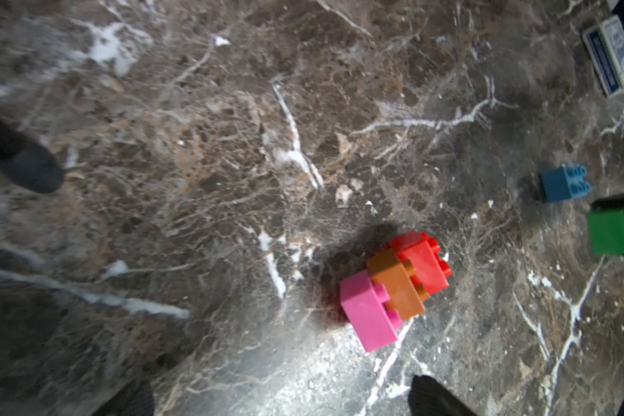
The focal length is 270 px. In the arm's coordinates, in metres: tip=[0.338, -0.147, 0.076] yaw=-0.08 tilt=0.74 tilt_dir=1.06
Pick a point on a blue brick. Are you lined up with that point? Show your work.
Blue brick: at (562, 182)
Going straight down, the gripper lands at: (238, 352)
Offset right in the picture ≈ 0.327 m
Offset up in the picture ≈ 0.131 m
Picture right, in the arm's axes = (cos(yaw), sin(yaw)) = (cos(-0.08), sin(-0.08)) = (0.997, -0.080)
Picture up, in the arm's axes = (-sin(yaw), cos(yaw)) = (0.080, 0.997)
Move = offset right * picture right + offset up * picture up = 0.327 * (0.997, -0.080) + 0.131 * (0.080, 0.997) = (0.336, 0.104) m
New position = tip + move = (0.338, -0.147) + (0.336, 0.104) = (0.674, -0.043) m
Distance to move = sqrt(0.336^2 + 0.104^2) = 0.352 m
Lined up (within 0.02 m)? 0.352 >= 0.02, so no
